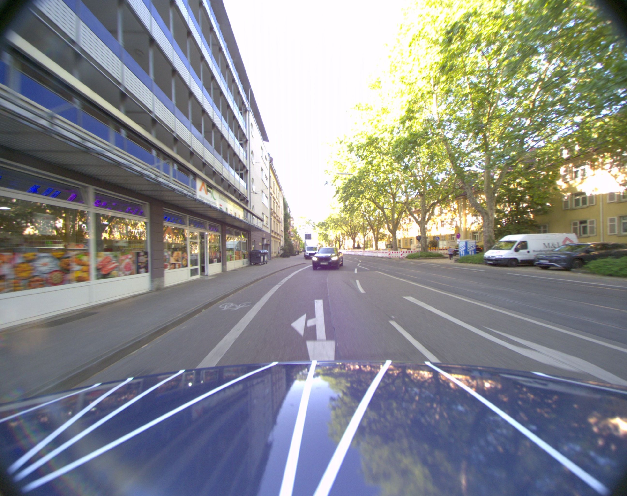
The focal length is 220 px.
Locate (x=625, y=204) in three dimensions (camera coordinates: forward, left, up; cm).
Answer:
(1914, -2699, 399)

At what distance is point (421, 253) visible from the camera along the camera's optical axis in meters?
29.8

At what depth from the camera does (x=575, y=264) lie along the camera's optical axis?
1256 centimetres

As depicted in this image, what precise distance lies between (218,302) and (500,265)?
735 inches

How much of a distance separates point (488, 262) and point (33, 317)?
2251cm

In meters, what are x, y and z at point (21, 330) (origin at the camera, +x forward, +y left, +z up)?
(4.08, 5.44, -1.48)

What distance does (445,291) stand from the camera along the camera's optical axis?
326 inches

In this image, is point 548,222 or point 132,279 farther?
point 548,222

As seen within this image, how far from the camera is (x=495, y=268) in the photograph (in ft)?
55.1

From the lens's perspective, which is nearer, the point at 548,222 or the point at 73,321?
the point at 73,321

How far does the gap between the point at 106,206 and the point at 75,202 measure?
4.74ft

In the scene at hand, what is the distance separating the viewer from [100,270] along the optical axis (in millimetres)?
5653

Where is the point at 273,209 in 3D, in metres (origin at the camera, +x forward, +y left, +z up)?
(34.77, 6.55, 6.44)

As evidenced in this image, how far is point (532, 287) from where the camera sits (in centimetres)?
872

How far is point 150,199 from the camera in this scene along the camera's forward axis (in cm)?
691

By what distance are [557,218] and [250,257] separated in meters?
33.3

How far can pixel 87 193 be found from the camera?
210 inches

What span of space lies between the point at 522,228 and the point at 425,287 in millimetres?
24435

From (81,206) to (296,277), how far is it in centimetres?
929

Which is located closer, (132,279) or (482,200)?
(132,279)

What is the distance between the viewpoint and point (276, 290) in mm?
9368

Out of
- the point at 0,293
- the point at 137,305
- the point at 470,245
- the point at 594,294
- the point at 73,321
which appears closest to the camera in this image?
the point at 0,293

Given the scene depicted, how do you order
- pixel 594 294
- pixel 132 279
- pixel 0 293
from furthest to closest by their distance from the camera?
pixel 594 294
pixel 132 279
pixel 0 293
